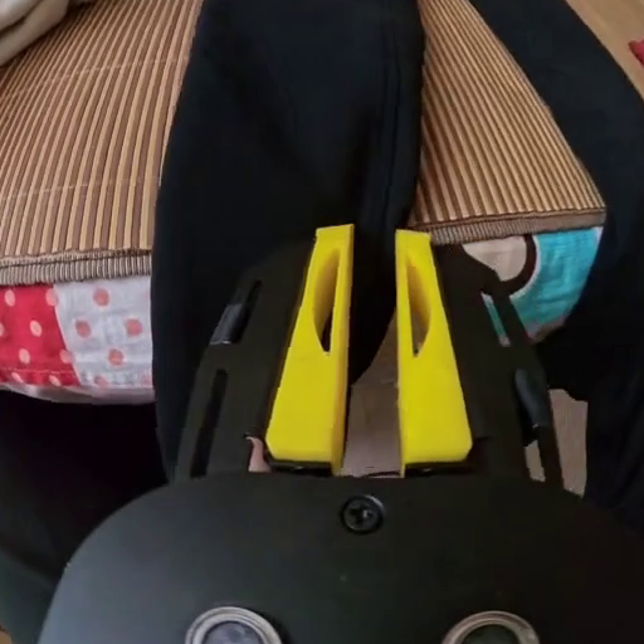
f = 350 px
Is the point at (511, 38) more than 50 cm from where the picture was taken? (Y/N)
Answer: N
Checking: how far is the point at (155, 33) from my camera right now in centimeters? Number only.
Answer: 22.7
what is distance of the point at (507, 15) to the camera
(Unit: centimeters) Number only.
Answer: 27.1
